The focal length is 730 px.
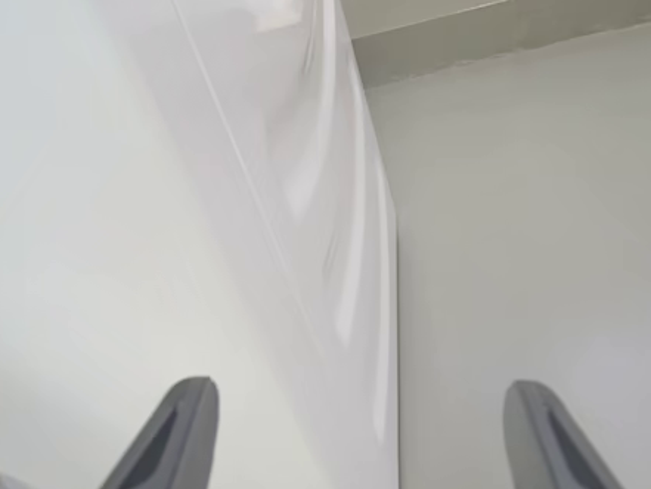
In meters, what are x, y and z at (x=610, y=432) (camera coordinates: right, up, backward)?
(0.209, -0.137, -0.516)

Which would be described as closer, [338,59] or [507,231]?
[338,59]

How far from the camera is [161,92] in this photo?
24.4cm

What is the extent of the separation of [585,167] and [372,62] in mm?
377

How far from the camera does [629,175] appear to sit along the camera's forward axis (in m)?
0.743

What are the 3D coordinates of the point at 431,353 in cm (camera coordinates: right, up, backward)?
(9.3, -9.6, -63.2)

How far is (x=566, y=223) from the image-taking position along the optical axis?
71.3 centimetres

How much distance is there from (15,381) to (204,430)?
25.3 cm

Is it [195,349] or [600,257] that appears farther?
[600,257]

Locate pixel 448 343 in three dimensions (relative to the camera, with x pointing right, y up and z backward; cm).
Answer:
(10.8, -8.8, -63.8)

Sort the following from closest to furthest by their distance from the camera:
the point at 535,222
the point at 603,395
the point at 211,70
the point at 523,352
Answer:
the point at 211,70 → the point at 603,395 → the point at 523,352 → the point at 535,222

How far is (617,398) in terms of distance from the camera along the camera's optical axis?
53.8 cm

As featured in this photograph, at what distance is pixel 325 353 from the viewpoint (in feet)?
1.239

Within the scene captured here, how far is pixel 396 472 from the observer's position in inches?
20.22

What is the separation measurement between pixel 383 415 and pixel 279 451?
184 mm

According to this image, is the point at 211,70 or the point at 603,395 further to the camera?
the point at 603,395

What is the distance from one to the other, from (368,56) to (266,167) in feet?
2.422

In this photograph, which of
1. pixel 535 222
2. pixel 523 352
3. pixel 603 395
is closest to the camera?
pixel 603 395

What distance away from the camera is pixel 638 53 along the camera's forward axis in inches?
36.34

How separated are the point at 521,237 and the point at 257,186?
457 millimetres

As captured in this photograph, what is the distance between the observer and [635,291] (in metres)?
0.617

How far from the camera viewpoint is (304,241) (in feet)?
1.272

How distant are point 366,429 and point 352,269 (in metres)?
0.112
